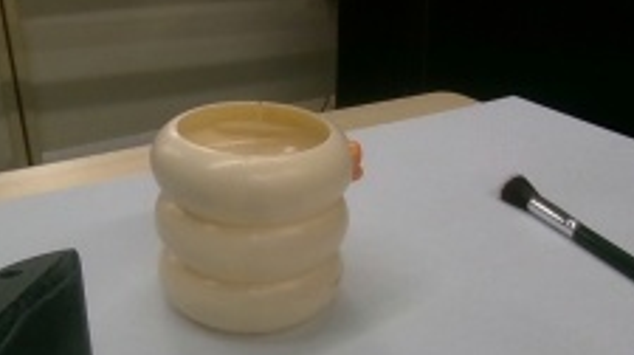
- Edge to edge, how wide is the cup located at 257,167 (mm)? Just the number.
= 96
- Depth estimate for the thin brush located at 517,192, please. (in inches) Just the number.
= 18.3
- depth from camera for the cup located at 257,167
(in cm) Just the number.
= 27.4
